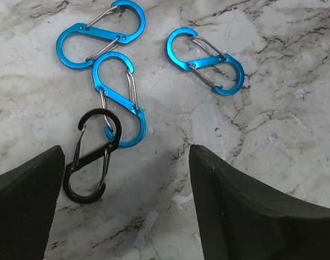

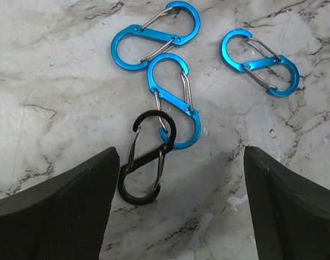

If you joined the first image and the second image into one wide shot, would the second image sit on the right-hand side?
no

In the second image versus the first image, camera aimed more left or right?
left

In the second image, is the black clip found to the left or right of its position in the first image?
right

